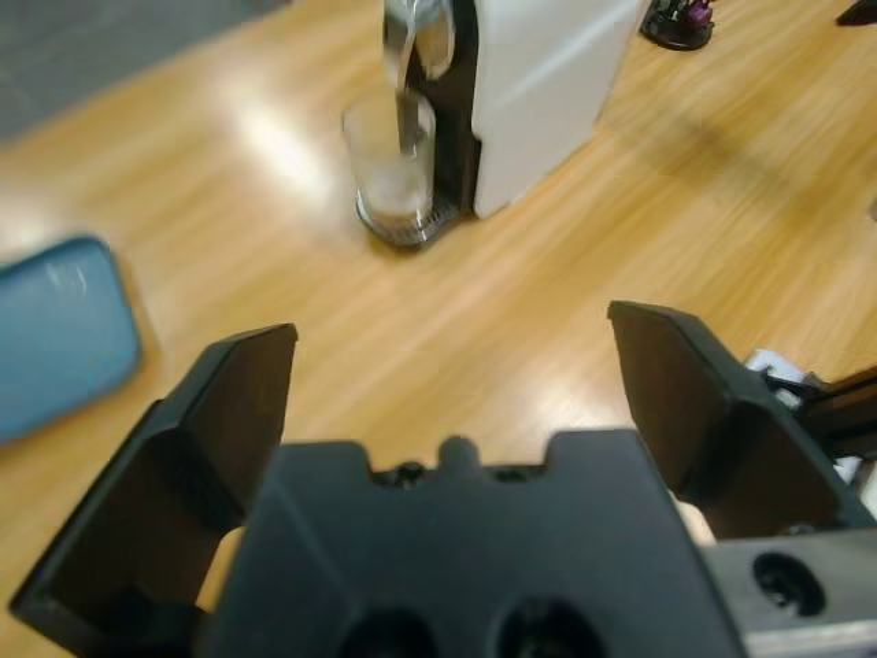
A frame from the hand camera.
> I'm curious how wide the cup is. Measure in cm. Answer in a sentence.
In reality, the cup is 6.4 cm wide.
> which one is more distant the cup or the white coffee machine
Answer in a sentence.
Between the cup and the white coffee machine, the greater distance from the camera belongs to the cup.
